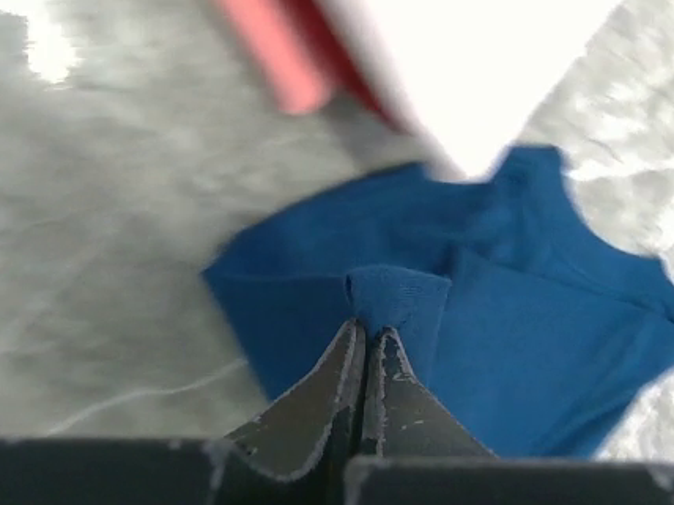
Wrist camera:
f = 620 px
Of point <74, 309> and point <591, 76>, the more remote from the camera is point <591, 76>.
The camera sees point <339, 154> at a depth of 27 centimetres.
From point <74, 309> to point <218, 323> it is 6 centimetres.
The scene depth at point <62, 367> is 24 centimetres.
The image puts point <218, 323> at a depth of 27 centimetres.
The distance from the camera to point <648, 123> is 36 centimetres.
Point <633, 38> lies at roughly 34 centimetres from the camera.
